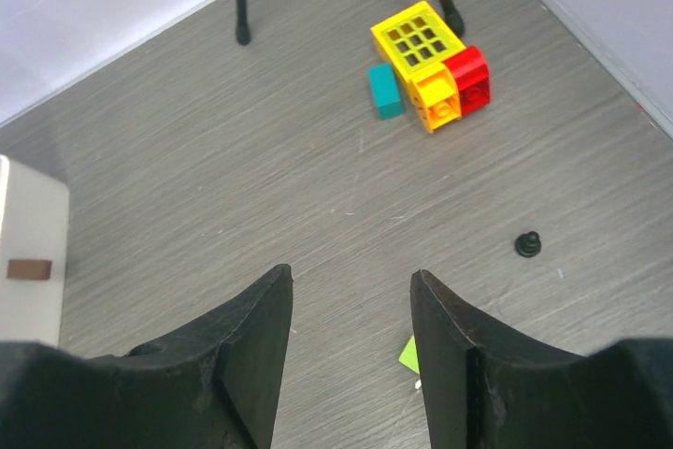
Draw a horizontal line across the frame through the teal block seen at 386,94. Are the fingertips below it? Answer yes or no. Yes
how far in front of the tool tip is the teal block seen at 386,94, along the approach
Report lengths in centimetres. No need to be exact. 28
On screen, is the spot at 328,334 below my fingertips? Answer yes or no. Yes
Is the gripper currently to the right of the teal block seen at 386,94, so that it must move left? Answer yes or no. No
